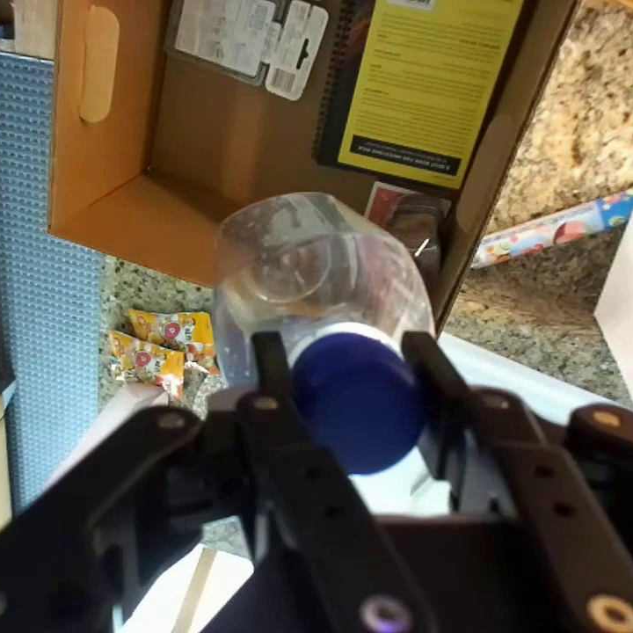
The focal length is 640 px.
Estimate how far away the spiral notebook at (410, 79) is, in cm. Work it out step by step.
Physical span ≈ 17.7 cm
Edge pixels: (330, 64), (492, 95)
Span in pixels = √((492 − 330)² + (95 − 64)²) = 165 px
Depth = focal length × physical span ÷ span in pixels = 640 × 17.7 ÷ 165 = 68.7 cm
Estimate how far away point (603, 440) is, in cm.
11.6
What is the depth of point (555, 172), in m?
0.723
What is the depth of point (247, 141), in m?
0.801
